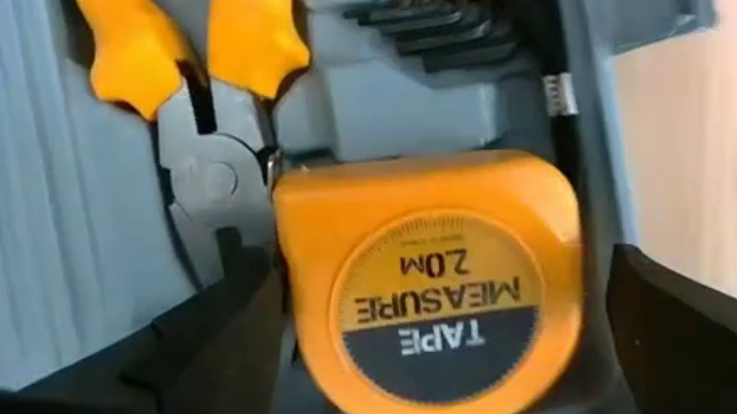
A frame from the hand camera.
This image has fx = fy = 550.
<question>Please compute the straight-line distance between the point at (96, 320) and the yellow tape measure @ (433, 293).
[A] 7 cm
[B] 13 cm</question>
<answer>A</answer>
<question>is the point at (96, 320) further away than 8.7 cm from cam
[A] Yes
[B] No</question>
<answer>A</answer>
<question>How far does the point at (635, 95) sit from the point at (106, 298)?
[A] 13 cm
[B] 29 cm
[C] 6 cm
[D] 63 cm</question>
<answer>A</answer>
